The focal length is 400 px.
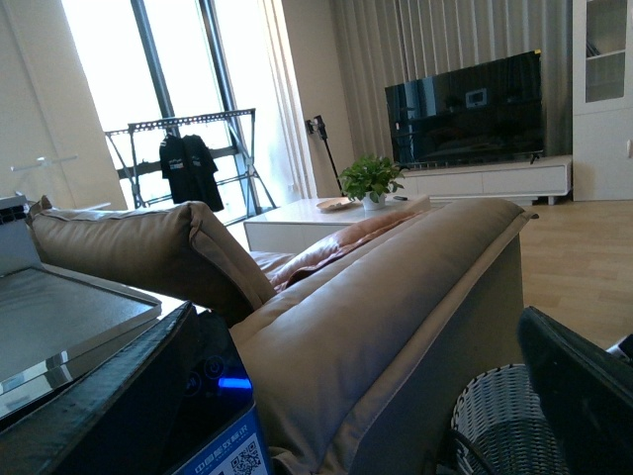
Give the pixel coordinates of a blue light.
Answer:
[234, 383]

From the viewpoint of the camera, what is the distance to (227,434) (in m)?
0.334

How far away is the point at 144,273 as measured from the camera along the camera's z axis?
715 mm

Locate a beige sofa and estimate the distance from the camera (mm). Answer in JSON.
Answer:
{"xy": [376, 298], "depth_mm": 644}

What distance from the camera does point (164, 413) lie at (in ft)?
0.273

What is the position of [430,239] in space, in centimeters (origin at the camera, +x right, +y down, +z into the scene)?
(24.5, -0.7, 84.3)

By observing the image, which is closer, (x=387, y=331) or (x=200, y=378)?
(x=200, y=378)

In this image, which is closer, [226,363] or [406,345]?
[226,363]

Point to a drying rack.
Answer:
[176,123]

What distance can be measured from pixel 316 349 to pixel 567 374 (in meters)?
0.466

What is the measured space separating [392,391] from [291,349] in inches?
5.95

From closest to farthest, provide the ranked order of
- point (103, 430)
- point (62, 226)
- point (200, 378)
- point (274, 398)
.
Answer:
point (103, 430), point (200, 378), point (274, 398), point (62, 226)

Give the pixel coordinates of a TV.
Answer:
(465, 110)

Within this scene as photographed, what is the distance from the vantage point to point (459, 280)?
80.6 centimetres

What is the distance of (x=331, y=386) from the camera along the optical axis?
1.622 feet

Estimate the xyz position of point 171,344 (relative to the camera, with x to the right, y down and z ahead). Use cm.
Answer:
(-3.1, 2.2, 8.3)

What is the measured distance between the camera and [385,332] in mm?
599

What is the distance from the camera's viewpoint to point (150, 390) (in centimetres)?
7.7

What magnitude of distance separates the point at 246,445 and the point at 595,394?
33.6 centimetres

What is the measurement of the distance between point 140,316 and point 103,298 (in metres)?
0.098

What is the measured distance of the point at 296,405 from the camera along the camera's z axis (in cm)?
45.9
